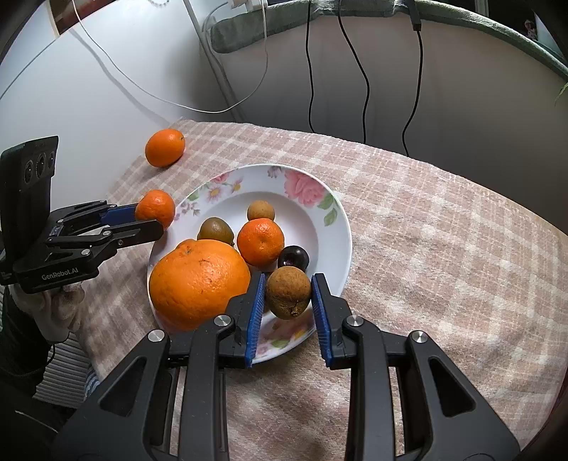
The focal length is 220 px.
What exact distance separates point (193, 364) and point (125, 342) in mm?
198

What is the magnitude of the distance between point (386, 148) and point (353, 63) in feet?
0.55

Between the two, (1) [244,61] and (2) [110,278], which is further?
(1) [244,61]

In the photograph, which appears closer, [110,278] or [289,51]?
[110,278]

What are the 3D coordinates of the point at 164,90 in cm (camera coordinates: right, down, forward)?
(-28.8, -31.6, 38.8)

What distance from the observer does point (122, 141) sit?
1.185 ft

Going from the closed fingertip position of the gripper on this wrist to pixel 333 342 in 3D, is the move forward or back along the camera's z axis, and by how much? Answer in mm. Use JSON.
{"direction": "back", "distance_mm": 61}

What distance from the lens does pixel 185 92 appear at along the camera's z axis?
0.44 m

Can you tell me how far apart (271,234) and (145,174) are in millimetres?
332

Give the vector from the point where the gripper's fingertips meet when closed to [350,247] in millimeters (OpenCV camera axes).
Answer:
(42, -21, 11)

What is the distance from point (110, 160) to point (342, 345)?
0.53 m

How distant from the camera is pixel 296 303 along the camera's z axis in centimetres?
11.1

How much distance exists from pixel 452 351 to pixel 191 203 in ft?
0.89

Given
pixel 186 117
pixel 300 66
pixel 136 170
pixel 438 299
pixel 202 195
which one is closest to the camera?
pixel 438 299

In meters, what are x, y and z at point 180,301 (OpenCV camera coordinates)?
(-0.061, 0.045, 0.110)

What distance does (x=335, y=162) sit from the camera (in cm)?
23.8

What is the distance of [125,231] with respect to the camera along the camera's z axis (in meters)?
0.14

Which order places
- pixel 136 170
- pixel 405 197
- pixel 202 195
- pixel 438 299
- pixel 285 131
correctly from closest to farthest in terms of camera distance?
pixel 438 299
pixel 405 197
pixel 202 195
pixel 285 131
pixel 136 170

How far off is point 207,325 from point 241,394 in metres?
0.10

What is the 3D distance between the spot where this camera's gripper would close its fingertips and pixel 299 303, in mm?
20

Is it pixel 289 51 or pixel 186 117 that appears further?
pixel 186 117

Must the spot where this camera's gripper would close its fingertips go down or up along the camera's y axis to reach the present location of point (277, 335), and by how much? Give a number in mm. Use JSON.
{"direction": "down", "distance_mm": 33}

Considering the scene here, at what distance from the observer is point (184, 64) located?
38.7 cm

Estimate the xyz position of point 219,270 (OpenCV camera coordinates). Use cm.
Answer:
(-4.0, 2.8, 12.4)

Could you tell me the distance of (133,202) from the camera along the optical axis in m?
0.30

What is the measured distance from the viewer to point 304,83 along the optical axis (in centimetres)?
35.7

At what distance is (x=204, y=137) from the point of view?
353 millimetres
